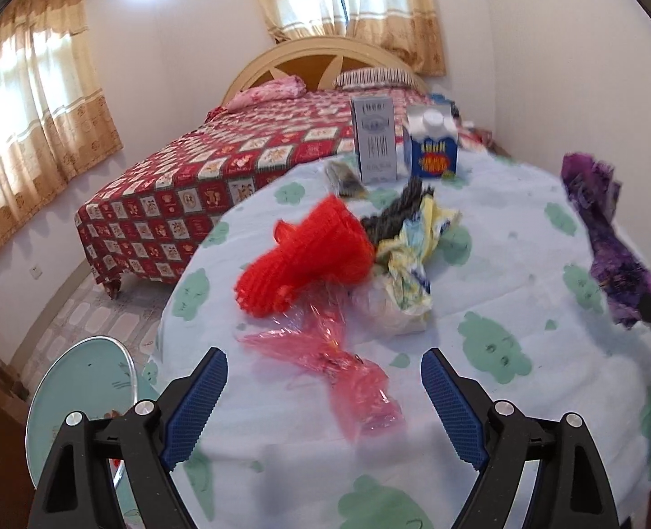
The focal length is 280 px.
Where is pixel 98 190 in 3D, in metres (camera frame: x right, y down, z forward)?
(-1.884, -0.648, 1.684)

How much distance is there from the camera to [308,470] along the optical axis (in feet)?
0.385

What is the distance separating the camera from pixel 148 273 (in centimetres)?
106.3

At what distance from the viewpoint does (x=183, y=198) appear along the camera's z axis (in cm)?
74.8

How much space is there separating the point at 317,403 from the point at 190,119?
331.8 cm

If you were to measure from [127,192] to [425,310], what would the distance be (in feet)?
3.381

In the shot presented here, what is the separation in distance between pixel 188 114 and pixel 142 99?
0.647 metres

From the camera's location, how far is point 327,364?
6.61 inches

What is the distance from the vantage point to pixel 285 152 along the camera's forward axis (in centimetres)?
63.3

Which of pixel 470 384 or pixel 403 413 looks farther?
pixel 403 413

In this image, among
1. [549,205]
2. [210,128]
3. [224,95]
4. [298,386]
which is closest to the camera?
[298,386]

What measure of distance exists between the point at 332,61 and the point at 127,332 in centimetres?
252.4

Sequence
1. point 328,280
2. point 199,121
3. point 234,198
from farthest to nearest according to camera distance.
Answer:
point 199,121 > point 234,198 > point 328,280

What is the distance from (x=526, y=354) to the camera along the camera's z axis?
158mm

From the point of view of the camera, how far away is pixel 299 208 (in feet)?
1.179

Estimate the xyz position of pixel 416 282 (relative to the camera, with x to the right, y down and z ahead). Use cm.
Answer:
(6.7, 1.3, 19.7)

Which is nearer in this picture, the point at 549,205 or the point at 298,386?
the point at 298,386

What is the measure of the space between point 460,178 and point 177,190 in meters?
0.743

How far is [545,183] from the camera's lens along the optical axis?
0.336m

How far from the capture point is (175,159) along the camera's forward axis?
3.091 feet

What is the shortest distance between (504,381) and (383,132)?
33.7cm

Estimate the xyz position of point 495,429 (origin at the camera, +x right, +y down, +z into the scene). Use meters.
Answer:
(0.049, 0.047, 0.059)
